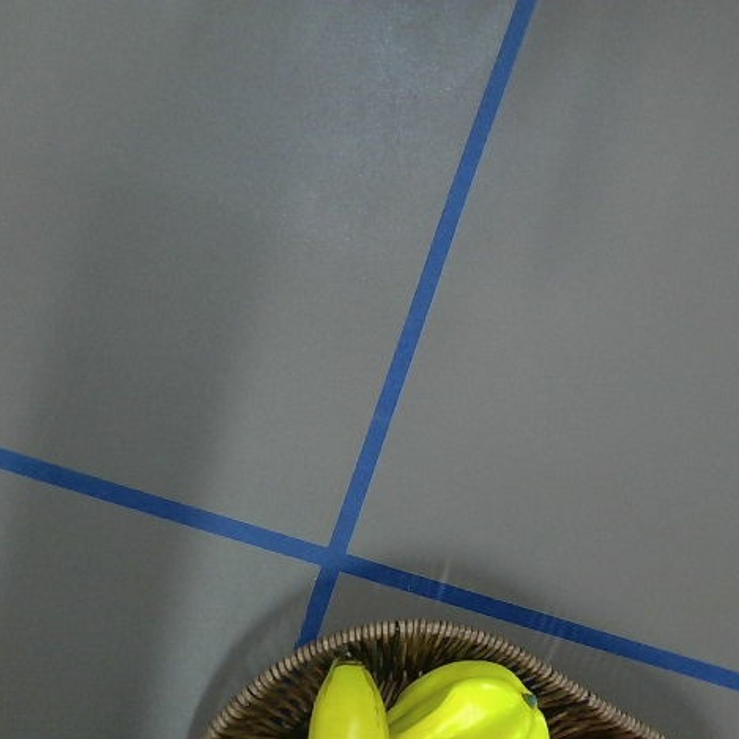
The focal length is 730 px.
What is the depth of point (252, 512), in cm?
37.9
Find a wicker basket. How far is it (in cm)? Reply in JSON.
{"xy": [263, 720], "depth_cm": 35.6}
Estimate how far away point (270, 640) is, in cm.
38.0
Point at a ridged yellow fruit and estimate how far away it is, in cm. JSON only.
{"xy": [349, 725], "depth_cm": 31.3}
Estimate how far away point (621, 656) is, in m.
0.404
